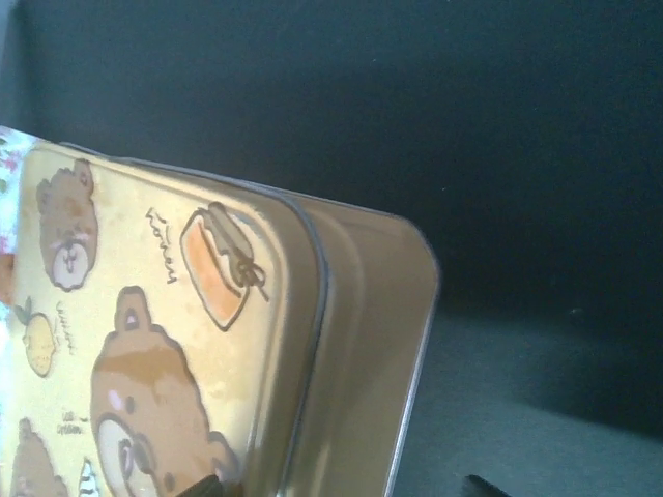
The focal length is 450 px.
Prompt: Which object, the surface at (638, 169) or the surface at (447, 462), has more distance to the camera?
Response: The surface at (447, 462).

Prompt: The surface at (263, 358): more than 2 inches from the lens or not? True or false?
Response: True.

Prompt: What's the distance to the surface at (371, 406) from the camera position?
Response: 4.9 inches.

